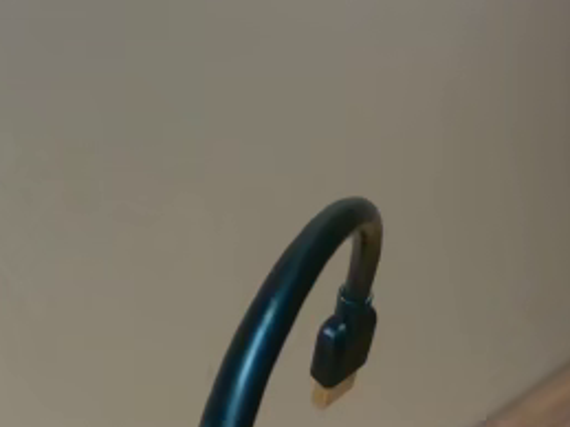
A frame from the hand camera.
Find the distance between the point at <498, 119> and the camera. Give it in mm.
549

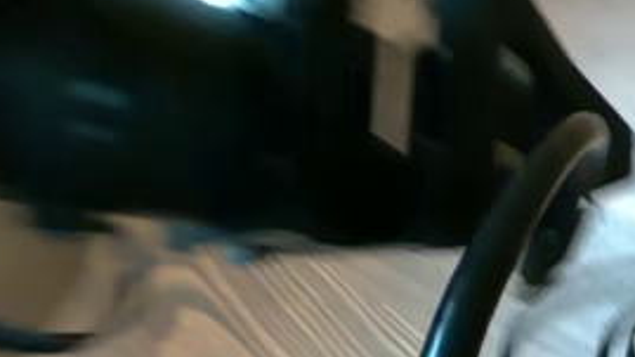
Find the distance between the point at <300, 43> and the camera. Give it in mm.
161

